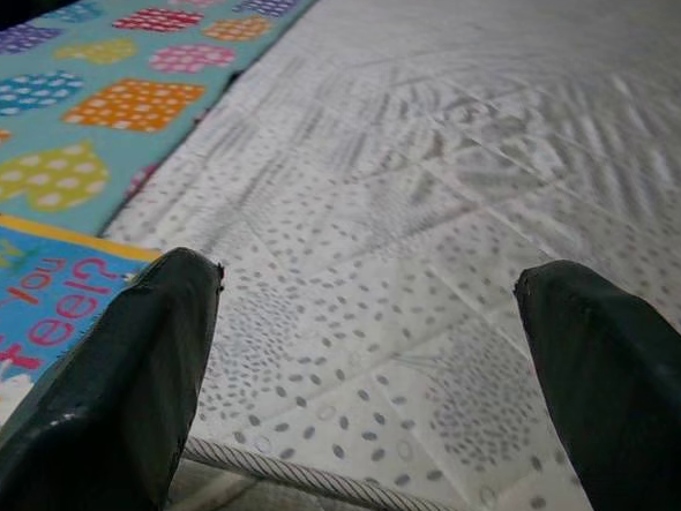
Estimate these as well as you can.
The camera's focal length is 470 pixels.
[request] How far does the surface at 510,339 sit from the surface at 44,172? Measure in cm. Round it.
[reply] Just about 47 cm.
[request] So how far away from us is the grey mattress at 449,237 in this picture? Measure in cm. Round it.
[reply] That's 42 cm.
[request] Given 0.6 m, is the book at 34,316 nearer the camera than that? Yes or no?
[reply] Yes
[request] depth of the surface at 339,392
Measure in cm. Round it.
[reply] Roughly 29 cm from the viewpoint.
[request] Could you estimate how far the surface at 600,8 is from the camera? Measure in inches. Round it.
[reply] Around 42 in.
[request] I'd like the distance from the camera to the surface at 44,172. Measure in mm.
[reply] 474 mm, roughly.
